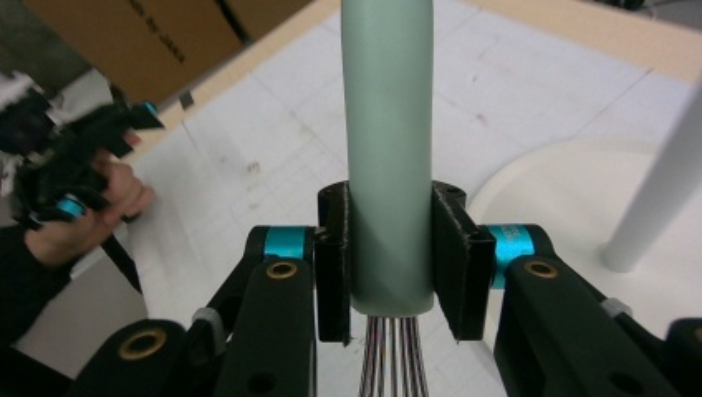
Question: How far into the scene is the pale green handle near (386,149), counting from the camera (m)? Answer in a sentence.
Answer: The pale green handle near (386,149) is at a depth of 0.082 m.

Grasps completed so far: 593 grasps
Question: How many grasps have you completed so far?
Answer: 593 grasps

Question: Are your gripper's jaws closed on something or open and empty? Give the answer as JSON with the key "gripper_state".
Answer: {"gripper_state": "closed on an object"}

Question: What's the depth to point (154,303) (m)? Answer in a sentence.
Answer: From the lens, point (154,303) is about 0.361 m away.

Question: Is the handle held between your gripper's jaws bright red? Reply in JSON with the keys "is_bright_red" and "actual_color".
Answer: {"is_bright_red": false, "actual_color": "pale green"}

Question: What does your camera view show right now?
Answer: A black gripper holds a pale green handle with thin metal wires below it, over a white surface with a round white base and post to the right and a person's hand holding a black device to the left.

